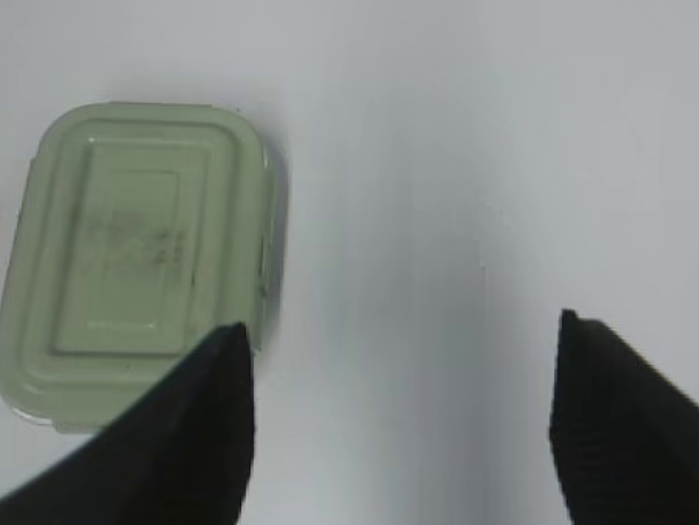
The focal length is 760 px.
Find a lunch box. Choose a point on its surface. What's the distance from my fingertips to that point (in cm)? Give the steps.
Where the fingertips would meet: at (407, 376), depth ≈ 12.1 cm
Lunch box: at (139, 262), depth ≈ 31.7 cm
Ahead = object depth - fingertip depth = 31.7 - 12.1 = 19.6 cm
Right of the fingertips ≈ -11.3 cm
Down from the fingertips ≈ -0.6 cm
Total distance = √(ahead² + right² + down²) = √(19.6² + (-11.3)² + (-0.6)²) = 22.6 cm
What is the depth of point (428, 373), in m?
0.369
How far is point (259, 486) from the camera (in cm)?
34.6
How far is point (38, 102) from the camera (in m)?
0.405
